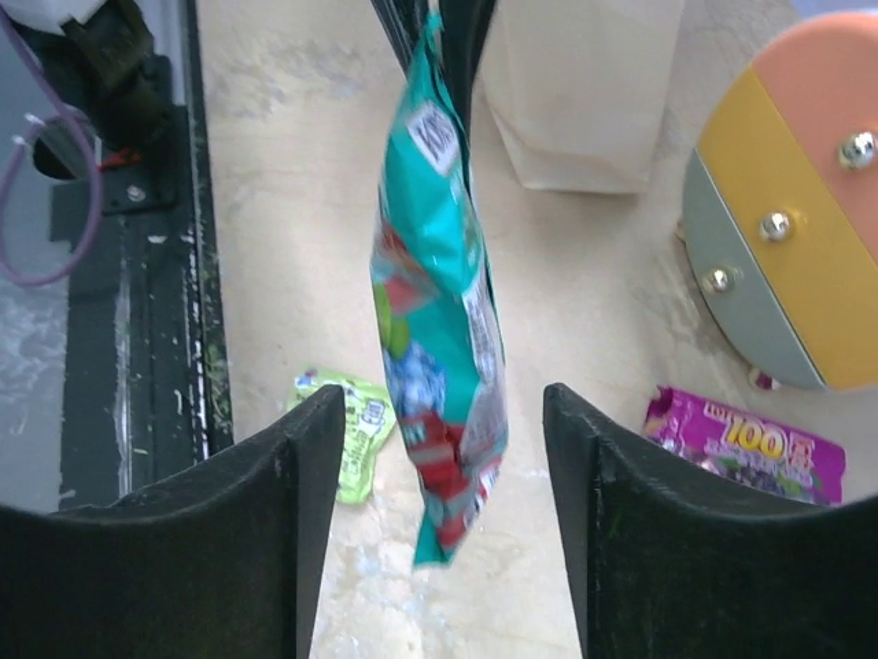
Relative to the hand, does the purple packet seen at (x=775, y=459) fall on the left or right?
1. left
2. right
2
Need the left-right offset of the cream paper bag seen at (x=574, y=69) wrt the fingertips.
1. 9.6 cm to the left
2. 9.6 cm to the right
2
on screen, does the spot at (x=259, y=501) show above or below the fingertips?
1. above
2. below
2
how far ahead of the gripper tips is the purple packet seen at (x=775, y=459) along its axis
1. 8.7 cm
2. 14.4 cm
1
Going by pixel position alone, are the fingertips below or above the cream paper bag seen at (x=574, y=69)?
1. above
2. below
2
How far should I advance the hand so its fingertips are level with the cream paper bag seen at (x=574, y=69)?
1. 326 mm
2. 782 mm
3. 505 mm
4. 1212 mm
1
